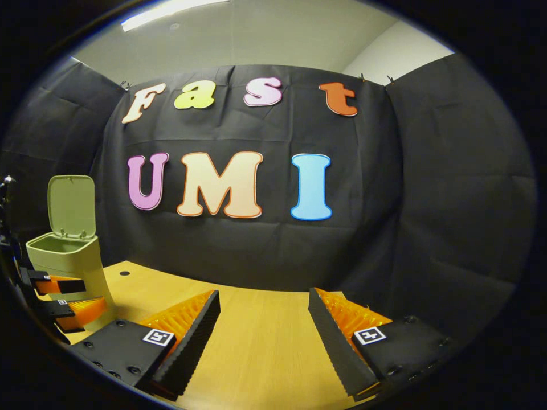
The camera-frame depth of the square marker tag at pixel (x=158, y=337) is 2 in.
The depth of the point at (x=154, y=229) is 29 in.
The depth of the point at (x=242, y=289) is 26 in.
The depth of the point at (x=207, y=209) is 28 in.
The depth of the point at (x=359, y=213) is 27 in.
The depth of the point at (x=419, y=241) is 23 in.
